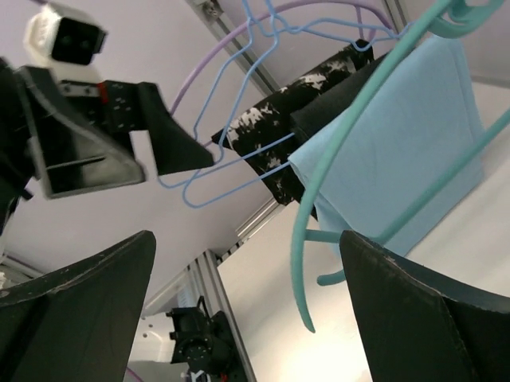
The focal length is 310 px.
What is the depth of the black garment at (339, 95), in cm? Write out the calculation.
Physical span ≈ 15.1 cm
Endpoints: (294, 131), (380, 63)
Span in the image = √((380 - 294)² + (131 - 63)²) = 110 px
Distance from the camera = focal length · physical span / span in the image = 310 · 15.1 / 110 = 42.6 cm
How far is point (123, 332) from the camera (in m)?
0.113
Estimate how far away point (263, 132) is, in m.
0.450
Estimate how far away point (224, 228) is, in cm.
84.7
